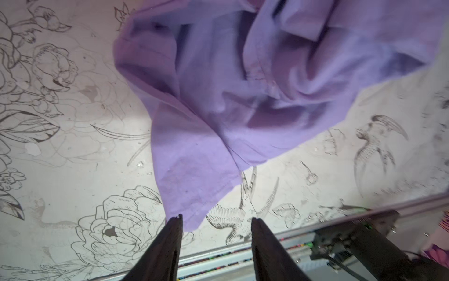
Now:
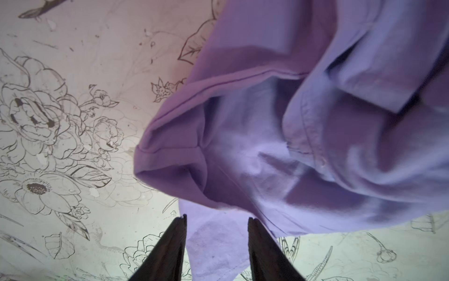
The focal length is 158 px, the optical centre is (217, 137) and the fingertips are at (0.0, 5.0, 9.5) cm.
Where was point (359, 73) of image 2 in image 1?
[293, 14]
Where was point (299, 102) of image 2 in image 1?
[254, 40]
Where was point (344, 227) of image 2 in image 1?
[288, 141]
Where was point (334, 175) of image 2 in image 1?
[281, 93]
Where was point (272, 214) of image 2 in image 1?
[236, 145]
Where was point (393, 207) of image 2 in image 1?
[316, 115]
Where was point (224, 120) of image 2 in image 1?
[192, 55]
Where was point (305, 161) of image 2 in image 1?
[260, 88]
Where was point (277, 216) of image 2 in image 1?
[240, 145]
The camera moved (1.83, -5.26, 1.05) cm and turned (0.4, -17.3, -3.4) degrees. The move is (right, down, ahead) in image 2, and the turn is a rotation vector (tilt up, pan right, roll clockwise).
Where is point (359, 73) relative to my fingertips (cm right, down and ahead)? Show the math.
Same point in image 1: (293, 14)
Lens distortion: small, but non-square pixels can throw off triangulation
Depth by eye ≈ 9.1 cm
Right of the camera ≈ 8.2 cm
Down from the camera ≈ -3.5 cm
From the fingertips = (right, down, depth) − fingertips = (8.2, -3.5, 9.1) − (0.0, 5.0, 9.5) = (8.2, -8.5, -0.4) cm
If I closed now, would that point be between the fingertips? no
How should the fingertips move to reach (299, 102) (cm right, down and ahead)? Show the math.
Same point in image 1: (254, 40)
Lens distortion: small
With the camera's turn undone = (254, 40) rotated by (-0.4, 17.3, 3.4) degrees = (317, 33)
Parallax in y = 33 − 102 = -69 px
Pixels from centre = 33 − 137 = -104 px
Depth = (focal length × move down − pixels from centre × move ahead) / parallax = (158 × (-5.26) − (-104) × 1.05) / (-69) = (-831.08 − (-109.2)) / (-69) = -721.88 / (-69) = 10.5 cm
Right of the camera = (x − centre x) × depth / focal length = (299 − 217) × 10.5 / 158 = 5.4 cm
Down from the camera = (y − centre y) × depth / focal length = (102 − 137) × 10.5 / 158 = -2.3 cm
From the fingertips = (right, down, depth) − fingertips = (5.4, -2.3, 10.5) − (0.0, 5.0, 9.5) = (5.4, -7.3, 1.0) cm
If I closed now, would that point be between the fingertips? no
